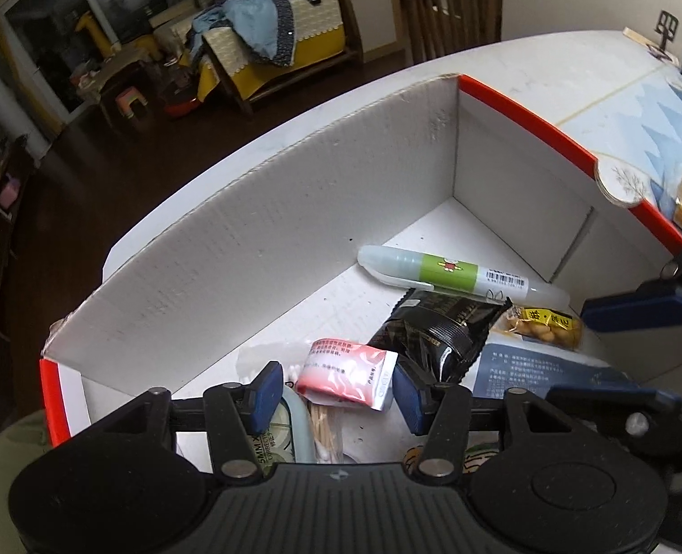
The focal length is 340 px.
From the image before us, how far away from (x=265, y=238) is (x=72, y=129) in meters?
4.289

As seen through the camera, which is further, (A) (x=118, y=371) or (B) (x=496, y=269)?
(B) (x=496, y=269)

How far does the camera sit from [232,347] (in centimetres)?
21.5

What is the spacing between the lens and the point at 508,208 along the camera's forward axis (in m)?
0.197

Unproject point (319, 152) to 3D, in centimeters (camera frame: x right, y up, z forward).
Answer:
(-1.0, 6.0, 15.4)

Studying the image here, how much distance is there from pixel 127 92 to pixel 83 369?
313.2cm

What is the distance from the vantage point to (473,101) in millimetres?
162

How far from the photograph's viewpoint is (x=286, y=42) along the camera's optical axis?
4.176 ft

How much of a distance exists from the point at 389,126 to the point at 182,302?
14.3cm

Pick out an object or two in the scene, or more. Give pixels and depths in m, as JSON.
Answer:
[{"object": "white cardboard box", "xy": [252, 241], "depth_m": 0.168}, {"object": "red-and-white sachet", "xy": [346, 378], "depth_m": 0.156}, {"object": "green-labelled pen", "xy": [454, 272], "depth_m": 0.198}, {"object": "tape roll", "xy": [278, 437], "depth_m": 0.140}, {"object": "black packet", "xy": [441, 331], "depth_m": 0.156}]

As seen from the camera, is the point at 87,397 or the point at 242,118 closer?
the point at 87,397

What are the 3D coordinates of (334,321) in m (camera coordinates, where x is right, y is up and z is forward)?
(-0.004, -0.029, 0.216)

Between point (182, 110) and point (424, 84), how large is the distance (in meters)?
2.201

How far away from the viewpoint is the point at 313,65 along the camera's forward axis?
1.580 m

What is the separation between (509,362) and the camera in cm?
15.1

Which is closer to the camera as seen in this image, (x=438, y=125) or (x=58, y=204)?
(x=438, y=125)

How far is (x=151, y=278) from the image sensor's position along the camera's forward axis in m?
0.143

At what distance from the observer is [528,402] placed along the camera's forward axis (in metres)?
0.082
